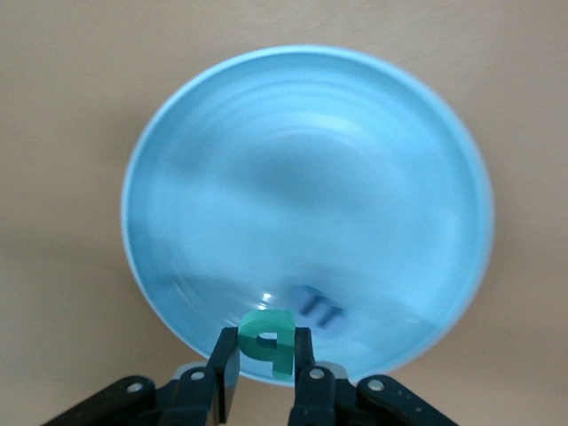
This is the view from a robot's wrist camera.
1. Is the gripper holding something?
Yes, it is.
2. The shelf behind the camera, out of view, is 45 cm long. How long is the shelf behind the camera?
45 cm
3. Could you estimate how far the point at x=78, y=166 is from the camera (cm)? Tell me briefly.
About 21 centimetres from the camera.
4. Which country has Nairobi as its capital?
Kenya
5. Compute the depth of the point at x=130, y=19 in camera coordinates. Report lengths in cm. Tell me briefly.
Maybe 18 centimetres.
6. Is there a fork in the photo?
No, there isn't.
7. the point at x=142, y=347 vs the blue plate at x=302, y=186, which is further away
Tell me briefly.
Farther: the point at x=142, y=347
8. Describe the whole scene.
A round, light blue dish sits on a plain tan surface, seen from above and slightly blurry. At the bottom of the view, a black two-fingered gripper holds a small green piece shaped like a letter. A small bluish-purple object lies in the dish.
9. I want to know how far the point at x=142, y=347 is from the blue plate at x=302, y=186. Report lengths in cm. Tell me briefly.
Roughly 17 centimetres in a straight line.
